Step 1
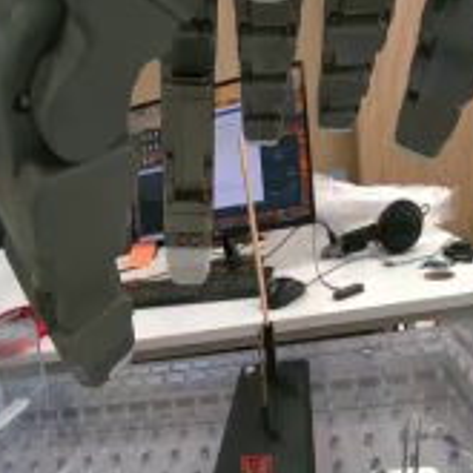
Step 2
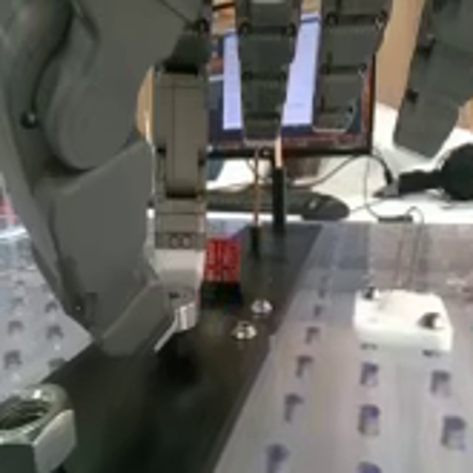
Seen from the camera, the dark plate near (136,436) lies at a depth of 4 inches.
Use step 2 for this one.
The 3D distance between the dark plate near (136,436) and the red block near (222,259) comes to 4 inches.
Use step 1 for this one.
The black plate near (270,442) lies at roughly 11 inches from the camera.
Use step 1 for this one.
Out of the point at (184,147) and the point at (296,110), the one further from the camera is the point at (296,110).
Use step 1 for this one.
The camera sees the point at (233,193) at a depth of 42 inches.
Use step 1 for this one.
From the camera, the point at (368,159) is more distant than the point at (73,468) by 82 inches.
